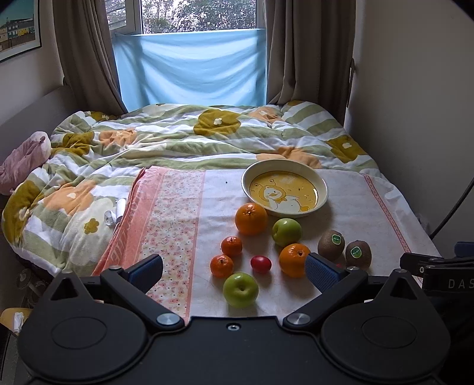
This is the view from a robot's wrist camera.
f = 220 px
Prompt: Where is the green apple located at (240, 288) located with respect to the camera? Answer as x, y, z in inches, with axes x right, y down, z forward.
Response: (0.4, 4.5, 11.6)

